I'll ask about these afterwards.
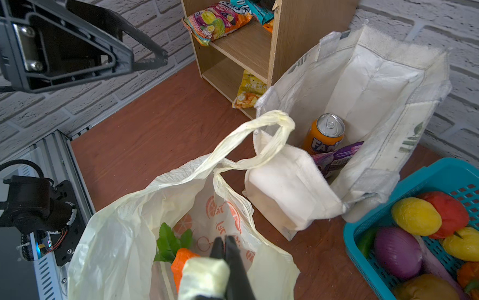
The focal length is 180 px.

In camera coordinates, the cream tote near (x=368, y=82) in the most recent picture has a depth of 13 inches.
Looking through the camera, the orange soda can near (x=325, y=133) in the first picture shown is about 15 inches away.
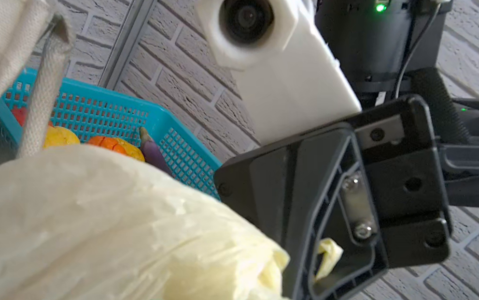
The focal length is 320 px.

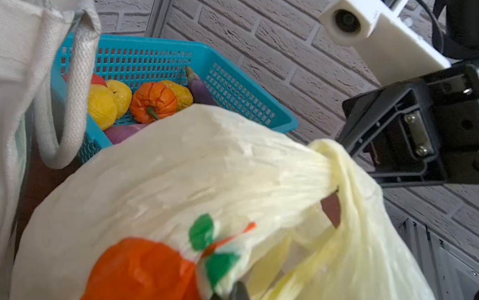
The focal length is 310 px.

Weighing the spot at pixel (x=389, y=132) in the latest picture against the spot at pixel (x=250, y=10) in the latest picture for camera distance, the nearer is the spot at pixel (x=389, y=132) in the latest picture.
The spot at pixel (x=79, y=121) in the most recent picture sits 8 inches from the camera.
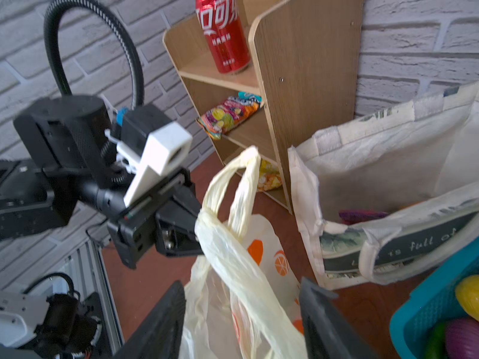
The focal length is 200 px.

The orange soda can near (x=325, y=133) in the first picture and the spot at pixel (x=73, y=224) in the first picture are 24 inches apart.
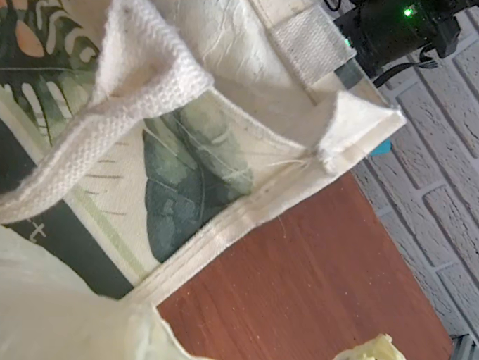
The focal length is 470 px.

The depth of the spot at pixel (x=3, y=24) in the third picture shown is 5 inches.
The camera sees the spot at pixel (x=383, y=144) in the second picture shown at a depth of 6 inches.
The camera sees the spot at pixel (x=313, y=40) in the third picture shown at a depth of 26 inches.
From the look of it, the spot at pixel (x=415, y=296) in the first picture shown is 12 inches from the camera.
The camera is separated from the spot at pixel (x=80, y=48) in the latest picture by 7 inches.
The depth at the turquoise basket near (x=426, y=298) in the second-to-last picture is 10 inches.
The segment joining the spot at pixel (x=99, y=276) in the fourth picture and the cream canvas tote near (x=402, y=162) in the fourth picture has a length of 31 inches.
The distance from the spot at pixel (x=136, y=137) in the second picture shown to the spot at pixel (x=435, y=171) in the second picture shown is 21 inches.
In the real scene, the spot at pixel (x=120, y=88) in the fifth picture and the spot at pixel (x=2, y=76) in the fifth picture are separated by 4 inches, point to point.
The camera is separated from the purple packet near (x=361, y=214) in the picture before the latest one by 13 inches.
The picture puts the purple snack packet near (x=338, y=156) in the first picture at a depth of 13 inches.
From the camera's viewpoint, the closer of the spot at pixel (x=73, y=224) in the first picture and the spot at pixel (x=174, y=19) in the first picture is the spot at pixel (x=73, y=224) in the first picture.
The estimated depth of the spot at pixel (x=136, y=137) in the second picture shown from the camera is 24 inches.
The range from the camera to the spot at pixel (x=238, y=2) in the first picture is 18 inches.
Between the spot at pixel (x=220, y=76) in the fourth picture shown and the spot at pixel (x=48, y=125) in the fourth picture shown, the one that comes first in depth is the spot at pixel (x=48, y=125) in the fourth picture shown.
